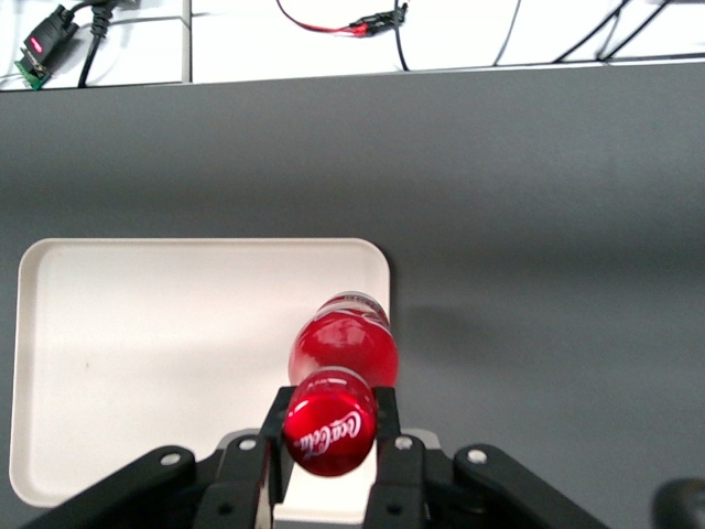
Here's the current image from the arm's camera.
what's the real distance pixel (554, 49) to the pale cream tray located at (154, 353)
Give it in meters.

~0.497 m

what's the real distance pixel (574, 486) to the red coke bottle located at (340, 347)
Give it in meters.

~0.355 m

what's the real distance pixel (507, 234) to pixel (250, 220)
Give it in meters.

~0.250 m

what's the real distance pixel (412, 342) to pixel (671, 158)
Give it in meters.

~0.299 m

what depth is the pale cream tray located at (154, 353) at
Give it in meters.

~0.424 m

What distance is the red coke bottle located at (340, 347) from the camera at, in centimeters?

~16.3 cm

